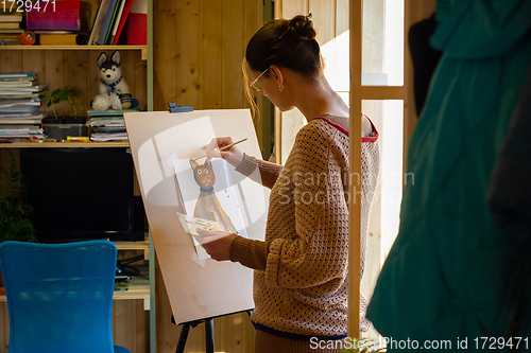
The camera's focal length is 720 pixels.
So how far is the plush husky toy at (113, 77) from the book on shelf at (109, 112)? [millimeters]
159
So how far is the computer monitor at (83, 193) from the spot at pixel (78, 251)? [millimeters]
637
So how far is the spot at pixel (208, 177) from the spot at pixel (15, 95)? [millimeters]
990
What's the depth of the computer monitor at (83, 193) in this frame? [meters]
2.802
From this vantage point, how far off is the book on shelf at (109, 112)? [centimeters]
274.9
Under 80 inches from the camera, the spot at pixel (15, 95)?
Nope
